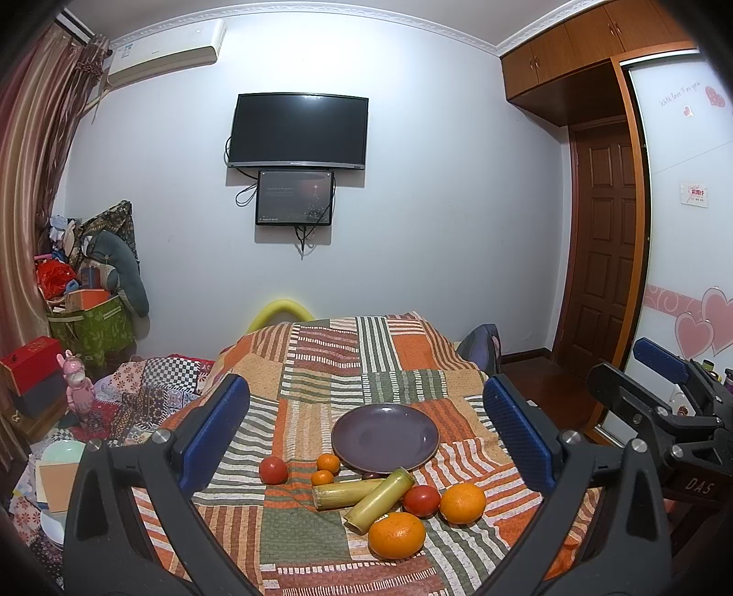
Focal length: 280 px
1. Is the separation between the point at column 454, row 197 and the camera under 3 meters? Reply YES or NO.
YES
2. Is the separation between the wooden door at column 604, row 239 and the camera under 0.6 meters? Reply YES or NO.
NO
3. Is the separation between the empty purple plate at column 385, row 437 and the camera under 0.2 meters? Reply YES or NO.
NO
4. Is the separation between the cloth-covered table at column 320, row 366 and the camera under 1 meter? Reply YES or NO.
YES
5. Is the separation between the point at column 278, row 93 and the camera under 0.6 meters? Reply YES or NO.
NO
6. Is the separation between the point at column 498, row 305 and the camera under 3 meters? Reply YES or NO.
YES
